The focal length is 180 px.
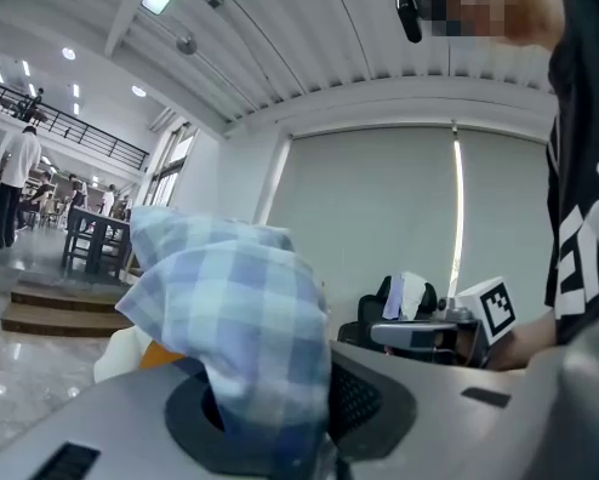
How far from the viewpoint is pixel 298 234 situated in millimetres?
1744

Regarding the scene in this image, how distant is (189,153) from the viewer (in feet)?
10.21

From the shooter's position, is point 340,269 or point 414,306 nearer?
point 414,306

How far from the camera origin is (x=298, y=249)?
170.4cm

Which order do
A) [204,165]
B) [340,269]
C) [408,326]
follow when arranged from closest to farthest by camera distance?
1. [408,326]
2. [340,269]
3. [204,165]

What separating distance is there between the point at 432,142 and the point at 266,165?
5.472ft

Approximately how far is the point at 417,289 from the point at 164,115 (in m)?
7.68

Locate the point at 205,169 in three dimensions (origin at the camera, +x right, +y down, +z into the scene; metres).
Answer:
(-1.466, -1.141, 2.587)

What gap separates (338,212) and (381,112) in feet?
3.70

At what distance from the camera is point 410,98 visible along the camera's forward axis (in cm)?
132.3

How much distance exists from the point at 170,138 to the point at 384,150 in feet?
23.09

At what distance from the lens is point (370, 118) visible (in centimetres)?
165.5

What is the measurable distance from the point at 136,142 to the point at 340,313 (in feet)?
26.96

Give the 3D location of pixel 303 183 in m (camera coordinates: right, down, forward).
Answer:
(0.048, -0.589, 1.872)

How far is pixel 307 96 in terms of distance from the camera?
5.786ft

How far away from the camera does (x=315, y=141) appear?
195.3 cm

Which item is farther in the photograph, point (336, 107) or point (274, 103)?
point (274, 103)

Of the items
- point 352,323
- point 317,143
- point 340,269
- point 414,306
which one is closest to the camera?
point 414,306

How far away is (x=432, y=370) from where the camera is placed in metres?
0.07

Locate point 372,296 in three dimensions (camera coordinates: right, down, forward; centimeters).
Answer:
(44.3, 33.4, 103.9)

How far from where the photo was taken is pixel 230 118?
2321 millimetres

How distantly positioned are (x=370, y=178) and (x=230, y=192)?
1.56 m

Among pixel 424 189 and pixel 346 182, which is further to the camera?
pixel 346 182
